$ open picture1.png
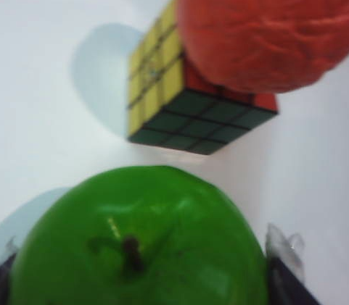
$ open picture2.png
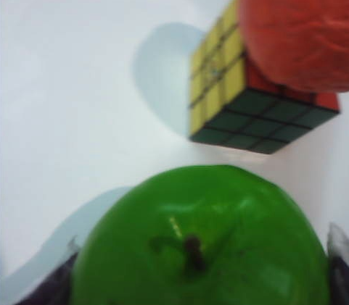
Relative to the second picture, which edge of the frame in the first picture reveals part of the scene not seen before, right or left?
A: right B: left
A: right

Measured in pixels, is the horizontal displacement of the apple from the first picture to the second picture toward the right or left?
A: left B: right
B: right

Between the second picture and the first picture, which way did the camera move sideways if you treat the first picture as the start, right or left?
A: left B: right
A: left

